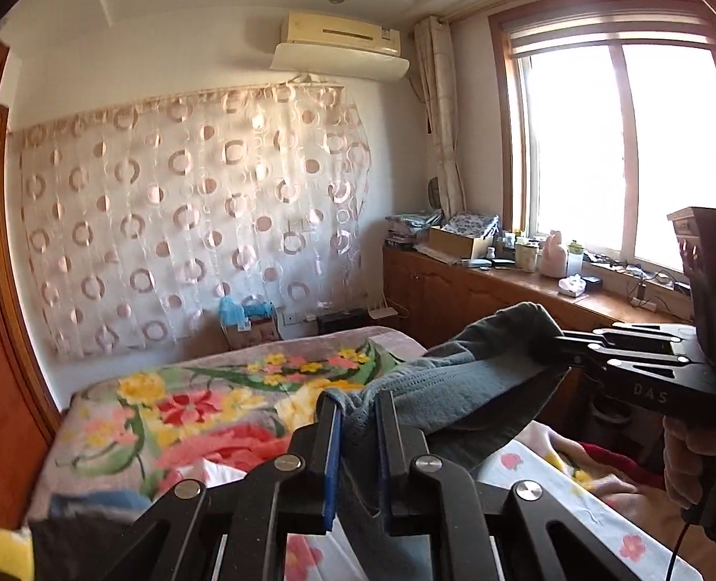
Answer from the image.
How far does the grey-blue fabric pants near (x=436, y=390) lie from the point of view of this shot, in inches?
5.2

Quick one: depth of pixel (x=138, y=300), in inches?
62.5

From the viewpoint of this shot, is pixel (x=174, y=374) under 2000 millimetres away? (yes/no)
yes

